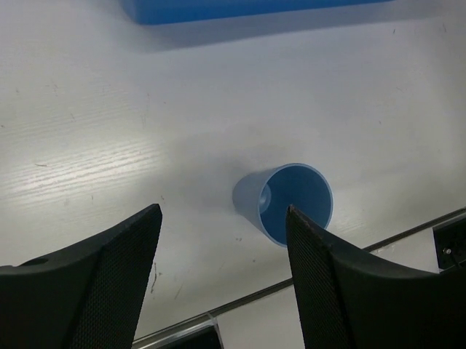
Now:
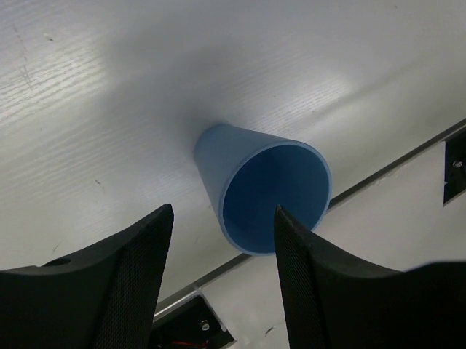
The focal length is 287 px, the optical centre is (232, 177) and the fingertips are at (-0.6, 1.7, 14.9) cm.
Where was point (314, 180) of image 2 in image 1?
[320, 204]
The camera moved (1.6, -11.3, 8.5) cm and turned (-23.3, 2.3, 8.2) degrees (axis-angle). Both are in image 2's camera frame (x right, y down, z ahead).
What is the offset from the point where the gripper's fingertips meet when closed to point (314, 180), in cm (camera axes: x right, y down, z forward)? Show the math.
Match in image 1: (320, 204)
Lens distortion: small
Corrected for the turn = (320, 204) rotated by (23.3, -2.3, -8.2) degrees = (306, 72)
Disparity in y = 72 - 180 = -108 px
Pixels from centre = 72 - 177 = -105 px
Depth = (focal length * move down - pixels from centre * move ahead) / disparity = (287 * (-11.3) - (-105) * 8.5) / (-108) = (-3243.1 - (-892.5)) / (-108) = -2350.6 / (-108) = 21.8 cm
Right of the camera = (x - centre x) * depth / focal length = (314 - 232) * 21.8 / 287 = 6.2 cm
Down from the camera = (y - centre y) * depth / focal length = (180 - 177) * 21.8 / 287 = 0.2 cm
Offset = (right, down, depth) - fingertips = (6.2, 0.2, 21.8) - (-0.6, 1.7, 14.9) = (6.8, -1.5, 6.9) cm
Between the fingers? no
